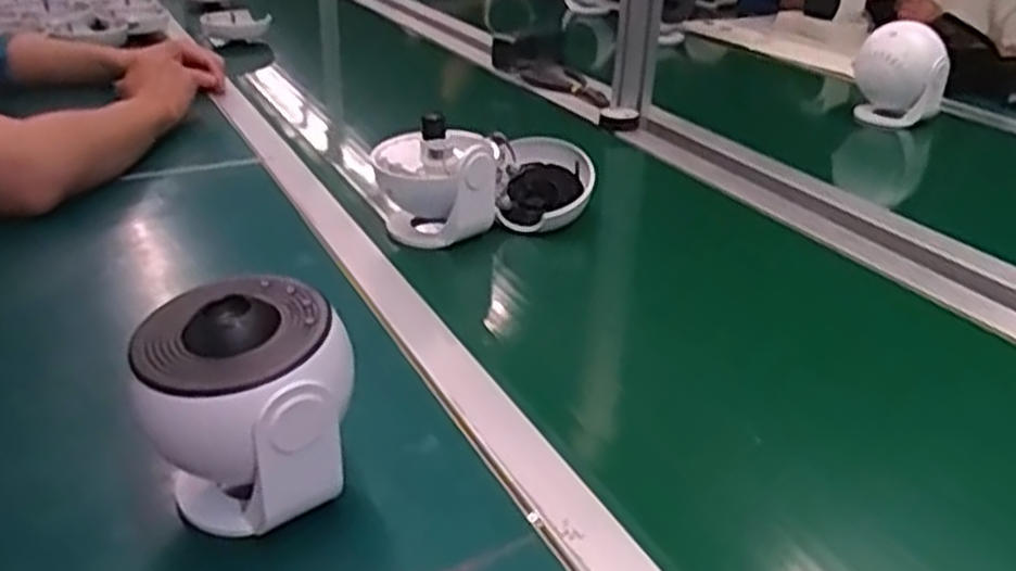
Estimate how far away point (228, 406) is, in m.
0.435
